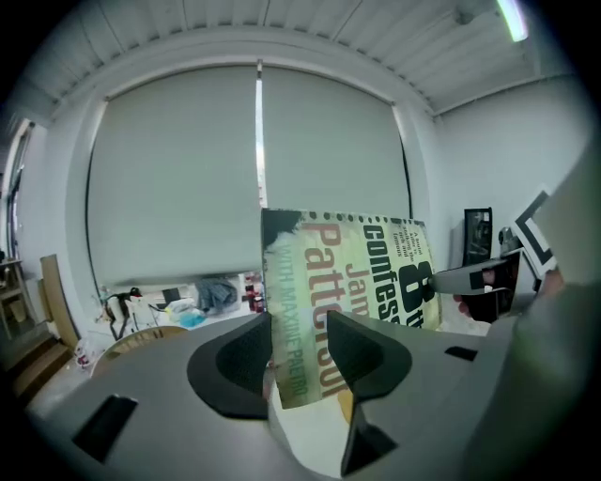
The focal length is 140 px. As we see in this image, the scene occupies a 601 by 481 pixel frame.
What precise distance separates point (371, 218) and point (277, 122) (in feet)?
4.074

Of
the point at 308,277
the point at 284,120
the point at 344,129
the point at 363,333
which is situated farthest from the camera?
the point at 344,129

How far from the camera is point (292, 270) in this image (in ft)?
0.349

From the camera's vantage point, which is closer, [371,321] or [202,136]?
[371,321]

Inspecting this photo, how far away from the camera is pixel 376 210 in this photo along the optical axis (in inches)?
50.21

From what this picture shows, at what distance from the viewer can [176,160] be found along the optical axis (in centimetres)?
76.6

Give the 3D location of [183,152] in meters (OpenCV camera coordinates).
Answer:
(-0.830, -0.654, 0.775)

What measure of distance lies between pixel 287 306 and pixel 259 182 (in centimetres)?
100.0

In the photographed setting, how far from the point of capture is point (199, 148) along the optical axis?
80.5 cm

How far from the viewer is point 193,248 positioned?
33.83 inches

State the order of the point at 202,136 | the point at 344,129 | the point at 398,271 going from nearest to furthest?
the point at 398,271 → the point at 202,136 → the point at 344,129

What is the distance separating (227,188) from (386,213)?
4.855ft

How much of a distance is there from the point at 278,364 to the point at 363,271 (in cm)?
10.5

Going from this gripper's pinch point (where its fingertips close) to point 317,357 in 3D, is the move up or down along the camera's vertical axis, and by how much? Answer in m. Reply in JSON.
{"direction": "down", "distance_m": 0.040}

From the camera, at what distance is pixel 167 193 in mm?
779

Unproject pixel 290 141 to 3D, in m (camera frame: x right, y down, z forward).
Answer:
(-0.047, -0.785, 0.977)

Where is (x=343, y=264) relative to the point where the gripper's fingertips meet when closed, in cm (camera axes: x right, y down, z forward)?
(3.1, -3.4, 0.6)

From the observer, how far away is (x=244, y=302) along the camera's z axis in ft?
3.311

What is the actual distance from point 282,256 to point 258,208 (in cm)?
92.4

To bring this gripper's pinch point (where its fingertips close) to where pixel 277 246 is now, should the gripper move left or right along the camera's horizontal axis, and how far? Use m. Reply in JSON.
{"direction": "left", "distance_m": 0.023}

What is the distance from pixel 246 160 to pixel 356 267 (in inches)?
42.34

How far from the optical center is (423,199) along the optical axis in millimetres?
1283

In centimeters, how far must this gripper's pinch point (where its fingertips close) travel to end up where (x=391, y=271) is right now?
9.2

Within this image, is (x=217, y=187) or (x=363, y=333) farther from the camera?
(x=217, y=187)

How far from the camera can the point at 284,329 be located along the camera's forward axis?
9.5 centimetres

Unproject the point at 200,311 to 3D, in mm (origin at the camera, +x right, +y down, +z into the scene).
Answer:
(-677, 493, 828)

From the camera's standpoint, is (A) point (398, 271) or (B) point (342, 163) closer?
(A) point (398, 271)
